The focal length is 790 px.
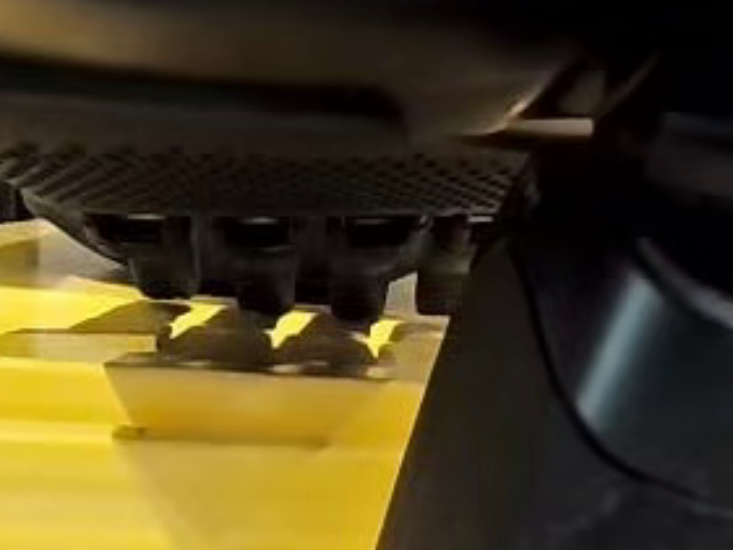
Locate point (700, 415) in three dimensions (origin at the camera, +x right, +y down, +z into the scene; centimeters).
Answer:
(2.4, 1.0, 5.7)

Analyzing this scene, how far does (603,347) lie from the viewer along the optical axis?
0.06 m

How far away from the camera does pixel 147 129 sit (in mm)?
65

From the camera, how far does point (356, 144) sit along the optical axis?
67mm

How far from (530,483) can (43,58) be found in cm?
4.7

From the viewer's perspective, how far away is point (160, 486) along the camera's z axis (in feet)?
0.33

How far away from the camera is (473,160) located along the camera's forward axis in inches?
2.93

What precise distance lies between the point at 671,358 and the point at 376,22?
31mm

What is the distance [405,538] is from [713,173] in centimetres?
4.1

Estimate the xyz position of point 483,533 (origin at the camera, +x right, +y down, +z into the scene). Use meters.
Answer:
(0.010, 0.022, 0.064)

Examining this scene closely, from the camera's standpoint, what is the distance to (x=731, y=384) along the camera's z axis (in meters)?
0.06

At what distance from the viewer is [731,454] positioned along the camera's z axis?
0.06 m

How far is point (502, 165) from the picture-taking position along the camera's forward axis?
0.248 feet

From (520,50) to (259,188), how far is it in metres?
0.03

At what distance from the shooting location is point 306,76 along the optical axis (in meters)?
0.06

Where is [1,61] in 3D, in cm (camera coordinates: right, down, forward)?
(-2.5, -1.5, 5.5)

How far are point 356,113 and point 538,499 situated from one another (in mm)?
33
